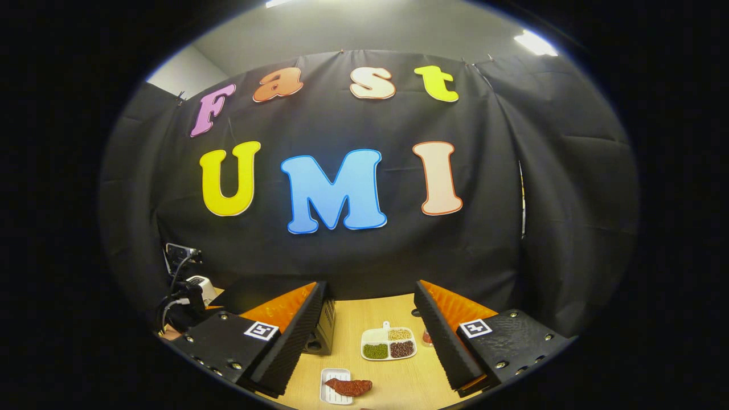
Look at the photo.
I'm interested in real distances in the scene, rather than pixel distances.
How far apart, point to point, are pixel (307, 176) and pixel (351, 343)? ~61.4 cm
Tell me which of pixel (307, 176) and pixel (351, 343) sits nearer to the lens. Pixel (351, 343)
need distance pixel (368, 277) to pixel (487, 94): ~107.4 cm
